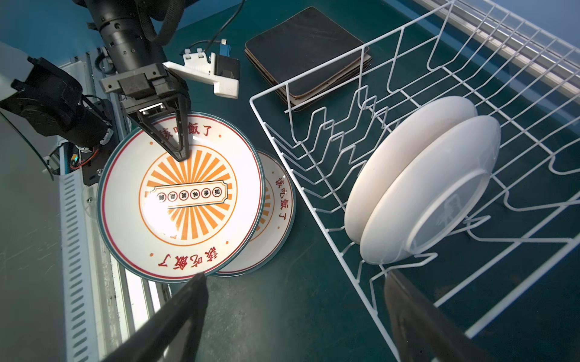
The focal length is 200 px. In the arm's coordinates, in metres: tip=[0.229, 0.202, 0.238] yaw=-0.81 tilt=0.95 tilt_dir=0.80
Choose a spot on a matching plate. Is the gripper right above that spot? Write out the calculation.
Matching plate: at (276, 213)
Going straight down, the gripper lands at: (298, 284)
Offset right in the picture ≈ -0.036 m
Offset up in the picture ≈ 0.096 m
Picture right, in the arm's axes = (cos(yaw), sin(yaw)) = (cos(-0.81), sin(-0.81)) = (0.689, -0.724)
Picture up, in the arm's axes = (-sin(yaw), cos(yaw)) = (0.724, 0.689)
Move = offset right * picture right + offset up * picture up = -0.036 * (0.689, -0.724) + 0.096 * (0.724, 0.689) = (0.045, 0.092) m
New position = tip + move = (0.229, 0.202) + (0.045, 0.092) = (0.274, 0.294) m
Length of the move = sqrt(0.045^2 + 0.092^2) = 0.102 m
Lined up (within 0.02 m)? 0.102 >= 0.02, so no
